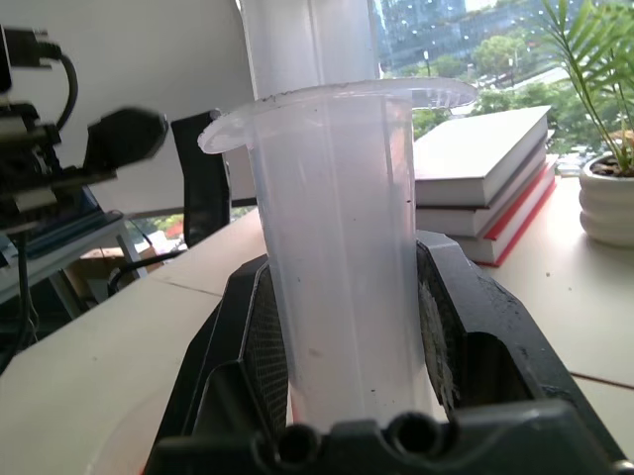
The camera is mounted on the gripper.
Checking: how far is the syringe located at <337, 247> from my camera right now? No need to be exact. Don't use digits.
eight centimetres
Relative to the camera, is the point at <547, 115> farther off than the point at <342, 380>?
yep
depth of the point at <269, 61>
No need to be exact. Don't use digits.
eight centimetres
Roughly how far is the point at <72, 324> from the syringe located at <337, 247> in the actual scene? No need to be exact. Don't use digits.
sixty-one centimetres
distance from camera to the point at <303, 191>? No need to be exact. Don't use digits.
eight centimetres
